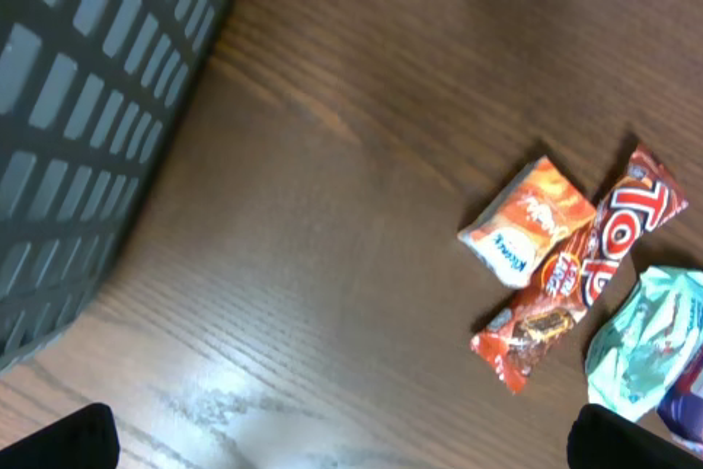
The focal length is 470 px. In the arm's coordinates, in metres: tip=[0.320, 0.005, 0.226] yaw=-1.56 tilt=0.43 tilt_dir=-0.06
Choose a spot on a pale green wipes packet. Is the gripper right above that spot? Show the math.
Pale green wipes packet: at (646, 343)
Going straight down, the gripper lands at: (327, 301)
Gap right in the image ≈ 0.208 m
Gap up in the image ≈ -0.021 m
Image right, in the arm's axes = (cos(yaw), sin(yaw)) = (cos(-1.56), sin(-1.56)) = (0.011, -1.000)
Image up, in the arm's axes = (-sin(yaw), cos(yaw)) = (1.000, 0.011)
Move = gap right × image right + gap up × image up = 0.208 × (0.011, -1.000) + (-0.021) × (1.000, 0.011) = (-0.019, -0.208) m
Goal = tip + move = (0.320, 0.005) + (-0.019, -0.208) = (0.301, -0.203) m
Length of the move = √((-0.019)² + (-0.208)²) = 0.209 m
Lined up (within 0.02 m)? 0.209 ≥ 0.02, so no
